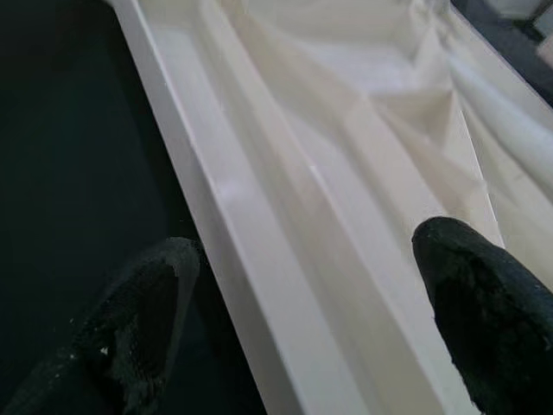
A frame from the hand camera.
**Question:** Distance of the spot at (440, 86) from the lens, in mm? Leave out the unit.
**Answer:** 286

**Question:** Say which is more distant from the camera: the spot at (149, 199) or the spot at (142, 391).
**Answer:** spot at (149, 199)

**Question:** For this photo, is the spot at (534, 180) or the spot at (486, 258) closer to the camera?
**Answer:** spot at (486, 258)

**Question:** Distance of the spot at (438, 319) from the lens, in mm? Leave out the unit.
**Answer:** 84

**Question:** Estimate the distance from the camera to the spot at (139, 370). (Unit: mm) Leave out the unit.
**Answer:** 67

